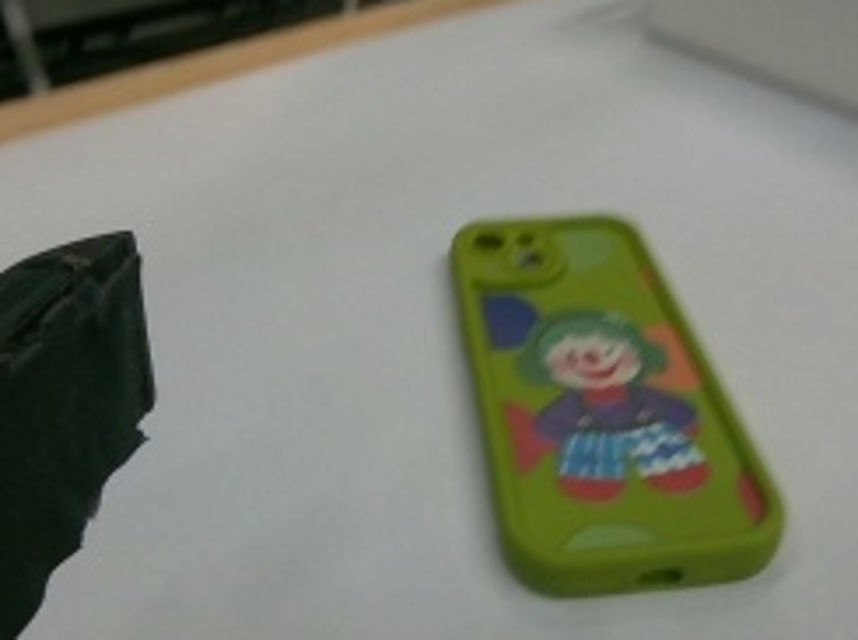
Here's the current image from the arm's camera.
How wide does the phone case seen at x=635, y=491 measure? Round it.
7 cm, roughly.
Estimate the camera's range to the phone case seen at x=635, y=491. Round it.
Approximately 20 cm.
